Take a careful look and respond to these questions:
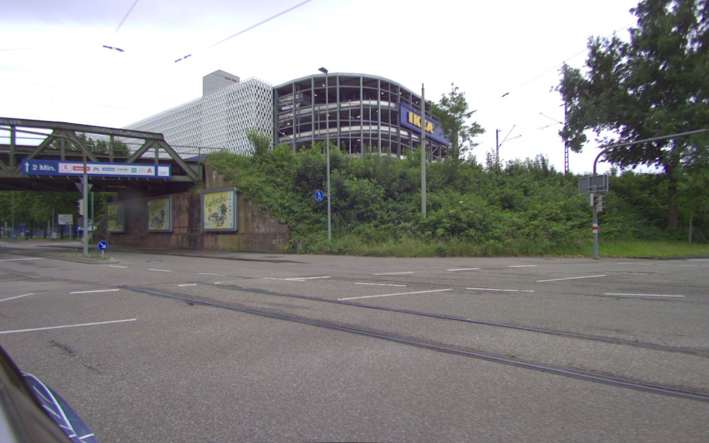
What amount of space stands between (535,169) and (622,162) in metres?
7.36

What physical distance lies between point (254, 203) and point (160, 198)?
1497 cm

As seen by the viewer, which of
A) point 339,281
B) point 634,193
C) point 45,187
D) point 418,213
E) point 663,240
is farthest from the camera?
point 634,193

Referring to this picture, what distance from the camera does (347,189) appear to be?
23482 mm

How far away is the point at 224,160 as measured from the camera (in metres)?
26.9

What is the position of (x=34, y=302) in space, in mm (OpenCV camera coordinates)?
(-6873, 1758, 8060)

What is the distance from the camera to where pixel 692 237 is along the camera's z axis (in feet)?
84.5

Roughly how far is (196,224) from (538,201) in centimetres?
2505

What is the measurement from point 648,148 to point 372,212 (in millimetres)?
29377

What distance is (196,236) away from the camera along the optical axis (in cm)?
2715

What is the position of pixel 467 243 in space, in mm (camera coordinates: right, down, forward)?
(6146, 1188, 19158)

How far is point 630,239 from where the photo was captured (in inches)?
978

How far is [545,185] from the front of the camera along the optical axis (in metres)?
31.2

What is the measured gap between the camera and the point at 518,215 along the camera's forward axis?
23.6 metres

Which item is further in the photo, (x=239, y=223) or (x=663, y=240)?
(x=663, y=240)

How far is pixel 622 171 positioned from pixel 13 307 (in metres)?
49.8

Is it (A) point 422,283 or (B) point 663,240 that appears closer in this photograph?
(A) point 422,283

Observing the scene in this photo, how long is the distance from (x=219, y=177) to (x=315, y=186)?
23.1 feet

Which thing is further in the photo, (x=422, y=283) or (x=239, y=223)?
(x=239, y=223)

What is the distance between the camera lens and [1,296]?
9.03 meters

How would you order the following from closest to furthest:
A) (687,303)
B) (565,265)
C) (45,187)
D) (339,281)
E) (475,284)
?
(687,303) → (475,284) → (339,281) → (565,265) → (45,187)

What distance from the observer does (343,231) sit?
21.2m

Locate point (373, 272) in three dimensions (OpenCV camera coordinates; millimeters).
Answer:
(883, 1810, 13136)
